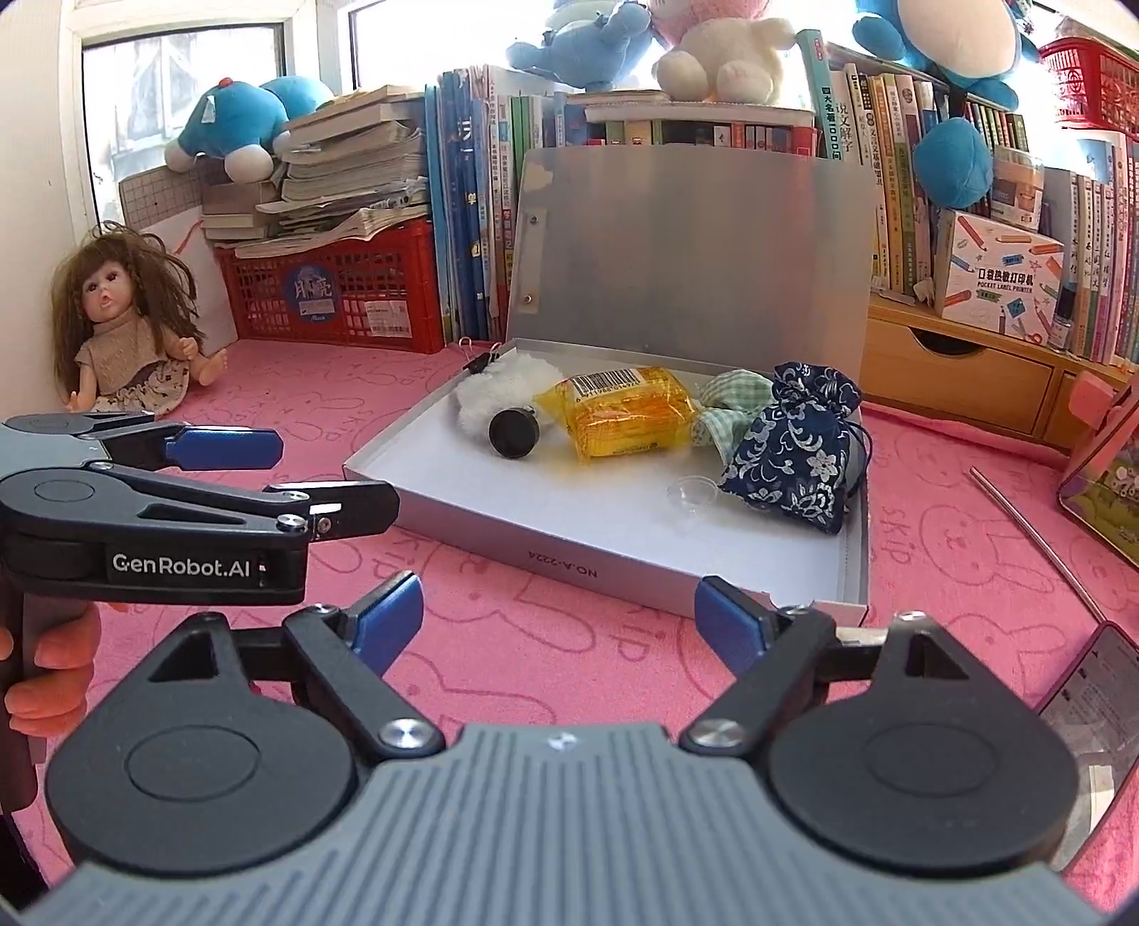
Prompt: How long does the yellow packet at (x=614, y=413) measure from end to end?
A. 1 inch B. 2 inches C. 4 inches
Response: C.

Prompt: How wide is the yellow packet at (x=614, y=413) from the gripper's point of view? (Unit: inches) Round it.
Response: 2 inches

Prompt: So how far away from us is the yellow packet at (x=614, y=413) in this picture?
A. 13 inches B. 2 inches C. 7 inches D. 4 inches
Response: A.

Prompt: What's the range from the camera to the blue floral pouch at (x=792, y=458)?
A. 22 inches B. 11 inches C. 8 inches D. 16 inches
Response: B.

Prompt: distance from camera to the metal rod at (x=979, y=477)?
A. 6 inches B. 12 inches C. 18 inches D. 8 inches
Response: B.

